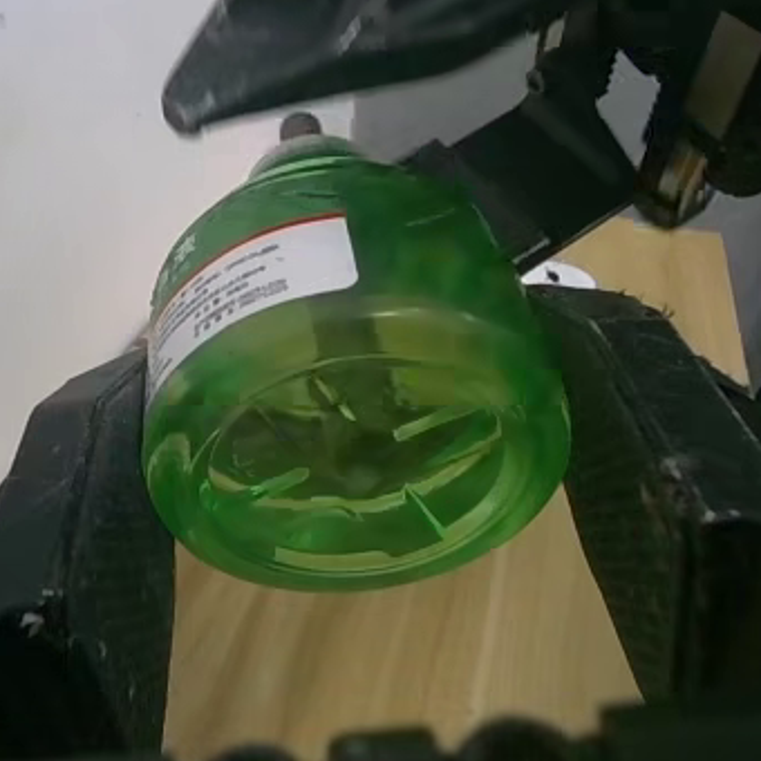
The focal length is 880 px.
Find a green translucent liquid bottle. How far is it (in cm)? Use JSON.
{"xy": [356, 415], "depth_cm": 8.4}
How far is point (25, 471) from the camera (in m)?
0.076
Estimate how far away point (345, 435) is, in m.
0.085
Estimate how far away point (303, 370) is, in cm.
7.8
